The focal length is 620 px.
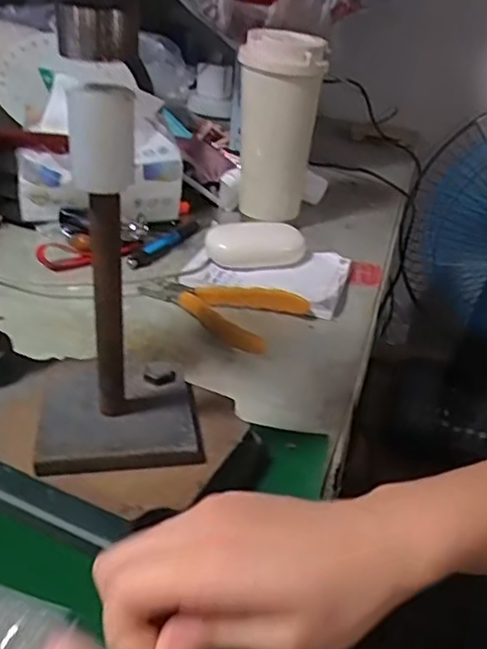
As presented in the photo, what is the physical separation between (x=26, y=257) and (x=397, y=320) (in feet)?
2.75

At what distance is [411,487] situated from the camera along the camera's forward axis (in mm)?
297

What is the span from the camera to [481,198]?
74.6 cm

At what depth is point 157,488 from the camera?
308 millimetres

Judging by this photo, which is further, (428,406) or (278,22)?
(428,406)

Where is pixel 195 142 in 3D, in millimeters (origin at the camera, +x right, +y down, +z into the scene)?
(-55, -212, 732)

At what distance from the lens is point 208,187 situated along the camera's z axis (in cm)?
73.1

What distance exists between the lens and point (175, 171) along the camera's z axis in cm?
61.7

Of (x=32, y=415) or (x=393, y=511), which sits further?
(x=32, y=415)

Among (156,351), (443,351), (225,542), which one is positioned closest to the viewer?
(225,542)

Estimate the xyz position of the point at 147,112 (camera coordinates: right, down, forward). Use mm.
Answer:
(-95, -210, 622)

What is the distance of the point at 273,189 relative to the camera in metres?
0.65

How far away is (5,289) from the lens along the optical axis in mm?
531

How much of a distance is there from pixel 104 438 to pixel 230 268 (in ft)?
0.95

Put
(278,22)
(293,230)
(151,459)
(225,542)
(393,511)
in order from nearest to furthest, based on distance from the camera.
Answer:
(225,542) → (393,511) → (151,459) → (293,230) → (278,22)

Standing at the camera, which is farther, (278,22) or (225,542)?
(278,22)

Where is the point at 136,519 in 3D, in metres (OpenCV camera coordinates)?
(-0.050, 0.091, 0.293)

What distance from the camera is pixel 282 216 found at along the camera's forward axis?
2.204ft

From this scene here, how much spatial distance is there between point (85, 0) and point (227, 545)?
0.21 m

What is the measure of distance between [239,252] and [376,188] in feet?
1.03

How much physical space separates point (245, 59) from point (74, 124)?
1.284 ft

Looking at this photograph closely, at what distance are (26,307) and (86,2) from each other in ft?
1.04

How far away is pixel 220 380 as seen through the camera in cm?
44.1
